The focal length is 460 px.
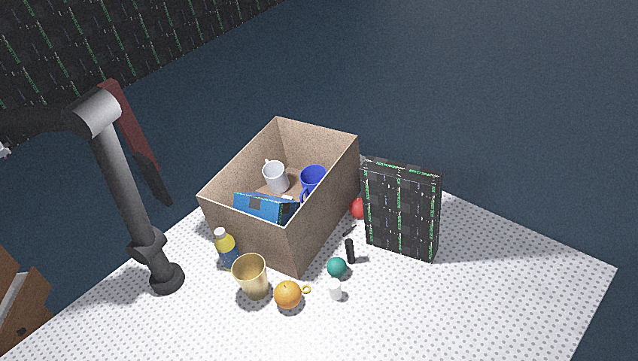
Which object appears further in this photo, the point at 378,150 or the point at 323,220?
the point at 378,150

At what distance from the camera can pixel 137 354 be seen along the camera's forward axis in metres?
1.18

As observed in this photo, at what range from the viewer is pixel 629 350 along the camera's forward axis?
184.2 cm

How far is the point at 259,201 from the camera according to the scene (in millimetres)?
1217

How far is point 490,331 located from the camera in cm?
110.4

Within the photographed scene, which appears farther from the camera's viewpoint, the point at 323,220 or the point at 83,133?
the point at 323,220

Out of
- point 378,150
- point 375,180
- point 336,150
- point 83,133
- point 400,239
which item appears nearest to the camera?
point 83,133

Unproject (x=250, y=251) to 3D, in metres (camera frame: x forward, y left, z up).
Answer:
(1.323, 0.196, -0.204)

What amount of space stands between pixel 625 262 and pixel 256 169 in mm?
1796

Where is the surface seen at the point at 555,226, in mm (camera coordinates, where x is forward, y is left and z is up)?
(2335, -1201, -231)

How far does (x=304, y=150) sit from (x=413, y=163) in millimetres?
1426

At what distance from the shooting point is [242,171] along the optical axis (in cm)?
142.2

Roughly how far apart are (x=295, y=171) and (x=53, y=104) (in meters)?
0.84

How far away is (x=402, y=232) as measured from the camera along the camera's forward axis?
123.3 centimetres

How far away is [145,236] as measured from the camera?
3.817ft

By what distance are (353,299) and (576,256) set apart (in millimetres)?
603

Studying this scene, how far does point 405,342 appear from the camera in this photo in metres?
1.11

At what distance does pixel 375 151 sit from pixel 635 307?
5.179ft

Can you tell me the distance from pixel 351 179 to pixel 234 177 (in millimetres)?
358

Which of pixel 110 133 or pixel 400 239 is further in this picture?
pixel 400 239

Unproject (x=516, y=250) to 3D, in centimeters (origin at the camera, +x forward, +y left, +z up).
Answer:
(126.3, -54.2, -19.1)

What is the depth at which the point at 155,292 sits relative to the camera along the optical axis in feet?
4.29

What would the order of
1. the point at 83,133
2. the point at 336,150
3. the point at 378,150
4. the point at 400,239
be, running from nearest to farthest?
1. the point at 83,133
2. the point at 400,239
3. the point at 336,150
4. the point at 378,150
